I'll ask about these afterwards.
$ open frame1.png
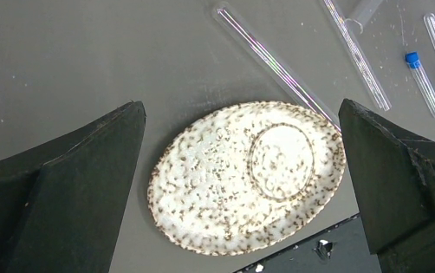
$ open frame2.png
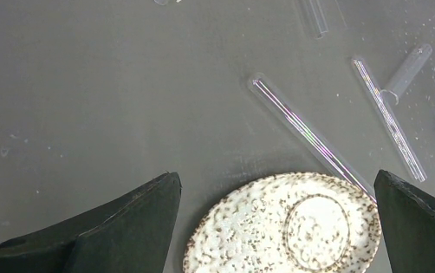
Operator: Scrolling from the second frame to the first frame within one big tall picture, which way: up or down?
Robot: Down
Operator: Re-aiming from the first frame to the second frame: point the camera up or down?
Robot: Up
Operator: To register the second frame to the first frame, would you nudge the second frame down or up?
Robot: Up
